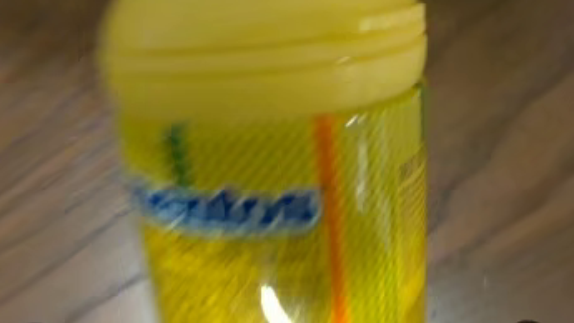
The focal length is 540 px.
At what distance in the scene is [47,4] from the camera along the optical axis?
123 mm

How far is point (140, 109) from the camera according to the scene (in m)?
0.081

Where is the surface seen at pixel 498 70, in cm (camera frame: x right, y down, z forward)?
(5.2, -2.2, 13.3)

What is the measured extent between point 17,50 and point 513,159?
4.98 inches

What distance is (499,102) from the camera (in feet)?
0.447

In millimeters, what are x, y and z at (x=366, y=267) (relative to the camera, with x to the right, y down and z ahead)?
(13, 17, 88)

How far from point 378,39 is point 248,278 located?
0.136 ft

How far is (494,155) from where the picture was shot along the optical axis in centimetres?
14.1

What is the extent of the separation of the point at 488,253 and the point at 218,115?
0.104 m

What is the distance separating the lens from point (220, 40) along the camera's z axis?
0.248 ft

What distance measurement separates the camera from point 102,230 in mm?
143

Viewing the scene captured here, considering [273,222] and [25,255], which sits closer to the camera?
[273,222]

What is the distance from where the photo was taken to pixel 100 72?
12.9 centimetres

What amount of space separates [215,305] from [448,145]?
0.079m

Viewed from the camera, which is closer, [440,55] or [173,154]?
[173,154]

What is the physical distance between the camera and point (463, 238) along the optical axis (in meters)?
0.150

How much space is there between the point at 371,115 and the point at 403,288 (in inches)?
1.37

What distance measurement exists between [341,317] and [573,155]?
8.9cm

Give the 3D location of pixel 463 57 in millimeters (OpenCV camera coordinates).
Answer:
(43, -25, 132)

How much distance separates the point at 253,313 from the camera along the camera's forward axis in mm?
87

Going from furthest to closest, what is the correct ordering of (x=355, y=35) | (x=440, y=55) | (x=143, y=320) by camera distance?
(x=143, y=320) → (x=440, y=55) → (x=355, y=35)

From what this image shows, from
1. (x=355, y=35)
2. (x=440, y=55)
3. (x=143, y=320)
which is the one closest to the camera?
(x=355, y=35)

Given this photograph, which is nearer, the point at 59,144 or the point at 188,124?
the point at 188,124
